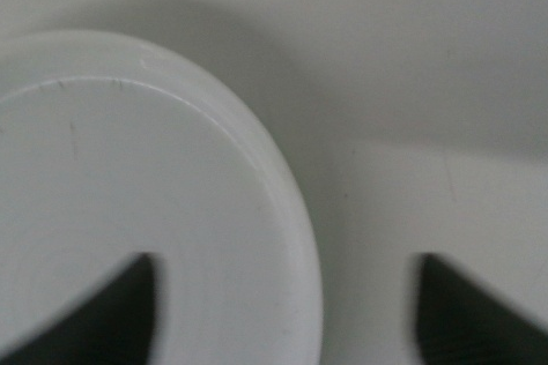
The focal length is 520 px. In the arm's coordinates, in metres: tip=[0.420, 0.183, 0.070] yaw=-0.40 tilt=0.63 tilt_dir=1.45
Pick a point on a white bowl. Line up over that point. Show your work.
White bowl: pixel (58, 205)
Spot straight below the gripper: (307, 299)
Offset right in the image ≈ -0.092 m
Offset up in the image ≈ 0.034 m
Image right, in the arm's axes = (cos(yaw), sin(yaw)) = (cos(-0.40), sin(-0.40)) = (0.921, -0.389)
Image up, in the arm's axes = (-sin(yaw), cos(yaw)) = (0.389, 0.921)
Move = offset right · image right + offset up · image up = -0.092 · (0.921, -0.389) + 0.034 · (0.389, 0.921) = (-0.072, 0.067) m
Goal = tip + move = (0.420, 0.183) + (-0.072, 0.067) = (0.348, 0.250) m
Distance to move = √((-0.072)² + 0.067²) = 0.098 m
Lined up before the move (within 0.02 m)? 0.098 ≥ 0.02, so no
